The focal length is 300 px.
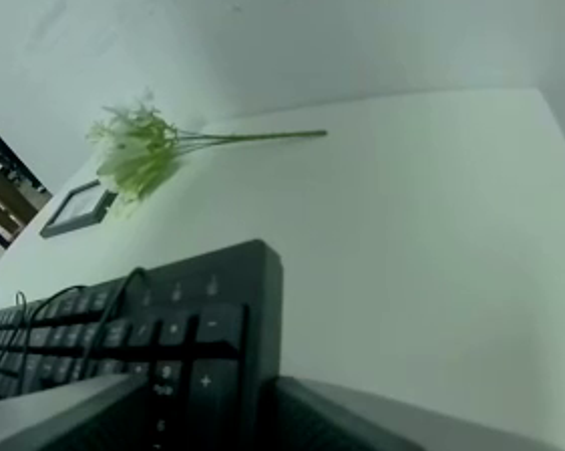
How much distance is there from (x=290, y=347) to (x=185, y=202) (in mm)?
213

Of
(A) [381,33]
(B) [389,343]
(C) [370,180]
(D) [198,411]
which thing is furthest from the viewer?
(A) [381,33]

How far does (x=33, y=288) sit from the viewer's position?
1.072 ft

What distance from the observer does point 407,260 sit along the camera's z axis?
20.5 centimetres

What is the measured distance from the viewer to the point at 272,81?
1.245 feet

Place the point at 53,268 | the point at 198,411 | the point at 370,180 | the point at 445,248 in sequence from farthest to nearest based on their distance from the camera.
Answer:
the point at 53,268
the point at 370,180
the point at 445,248
the point at 198,411

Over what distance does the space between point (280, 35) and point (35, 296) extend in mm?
458

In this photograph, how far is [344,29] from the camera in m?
0.303

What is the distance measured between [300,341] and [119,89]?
0.518 meters

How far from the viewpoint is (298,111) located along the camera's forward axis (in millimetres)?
388

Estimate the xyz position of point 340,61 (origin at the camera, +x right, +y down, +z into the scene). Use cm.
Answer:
(7.3, -18.8, 33.3)

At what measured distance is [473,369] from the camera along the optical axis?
148 millimetres

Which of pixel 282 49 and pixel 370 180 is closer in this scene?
pixel 370 180

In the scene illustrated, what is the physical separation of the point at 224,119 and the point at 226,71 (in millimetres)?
81

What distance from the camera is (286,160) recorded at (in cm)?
32.6

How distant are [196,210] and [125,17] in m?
0.319

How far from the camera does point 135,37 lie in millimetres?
375

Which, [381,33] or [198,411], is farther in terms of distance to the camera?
[381,33]

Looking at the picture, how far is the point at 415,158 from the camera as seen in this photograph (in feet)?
0.874

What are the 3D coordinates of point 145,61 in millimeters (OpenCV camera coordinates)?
(-203, -259, 406)

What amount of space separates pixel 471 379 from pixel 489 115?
243 mm

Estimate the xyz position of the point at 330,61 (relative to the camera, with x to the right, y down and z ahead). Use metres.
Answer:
(0.062, -0.190, 0.337)

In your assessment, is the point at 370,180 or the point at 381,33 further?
the point at 381,33
